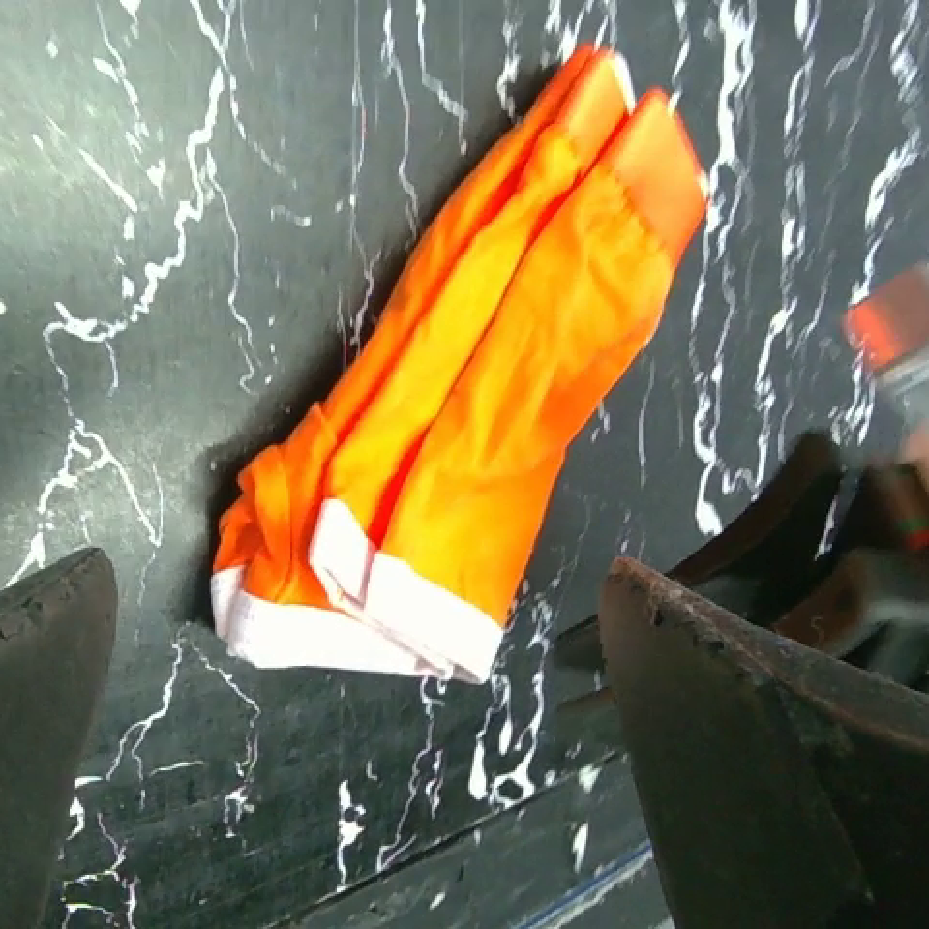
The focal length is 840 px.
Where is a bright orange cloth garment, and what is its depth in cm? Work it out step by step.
Location: (380, 523)
Endpoints: (321, 665), (614, 54)
Apparent size = √((614 - 321)² + (665 - 54)²) = 678 px
Actual size ≈ 21.4 cm
Depth = focal length · actual size / apparent size = 840 · 21.4 / 678 = 26.5 cm
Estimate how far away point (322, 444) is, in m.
0.234
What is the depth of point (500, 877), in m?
0.361
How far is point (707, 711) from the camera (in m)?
0.104
